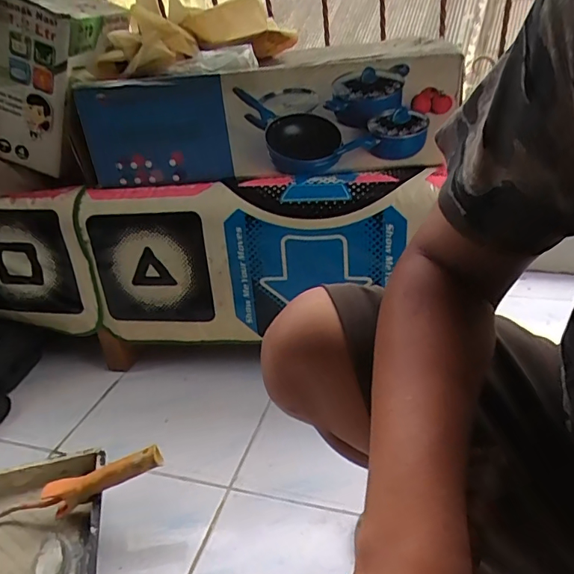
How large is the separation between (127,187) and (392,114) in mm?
437

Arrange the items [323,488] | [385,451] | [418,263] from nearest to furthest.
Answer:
[385,451], [418,263], [323,488]

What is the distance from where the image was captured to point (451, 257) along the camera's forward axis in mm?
309

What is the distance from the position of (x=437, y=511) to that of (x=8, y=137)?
2.863 ft

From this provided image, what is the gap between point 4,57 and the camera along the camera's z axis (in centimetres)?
73.7

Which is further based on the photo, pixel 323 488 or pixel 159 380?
pixel 159 380

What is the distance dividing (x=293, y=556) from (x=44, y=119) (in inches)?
29.39

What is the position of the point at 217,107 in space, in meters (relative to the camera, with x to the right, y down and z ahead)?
(-0.123, -0.316, 0.839)

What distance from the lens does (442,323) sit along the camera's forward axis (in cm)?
30.2

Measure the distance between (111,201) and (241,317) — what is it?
0.925 ft

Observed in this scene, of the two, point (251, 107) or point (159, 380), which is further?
point (159, 380)

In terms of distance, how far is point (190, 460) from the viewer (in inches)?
28.19

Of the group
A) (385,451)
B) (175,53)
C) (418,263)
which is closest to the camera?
(385,451)

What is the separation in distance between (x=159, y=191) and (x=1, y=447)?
0.478 meters

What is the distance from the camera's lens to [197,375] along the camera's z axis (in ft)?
2.810

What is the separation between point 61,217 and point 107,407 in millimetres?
328

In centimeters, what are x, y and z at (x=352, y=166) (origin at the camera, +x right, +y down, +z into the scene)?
(10.6, -19.6, 77.3)

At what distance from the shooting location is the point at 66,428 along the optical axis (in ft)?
2.575

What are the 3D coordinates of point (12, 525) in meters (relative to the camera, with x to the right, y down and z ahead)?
(-0.345, 0.299, 0.599)

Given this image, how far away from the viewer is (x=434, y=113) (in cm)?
74.0

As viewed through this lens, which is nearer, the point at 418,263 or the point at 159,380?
the point at 418,263

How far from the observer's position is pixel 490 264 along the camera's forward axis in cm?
30.6

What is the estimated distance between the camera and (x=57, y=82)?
733mm
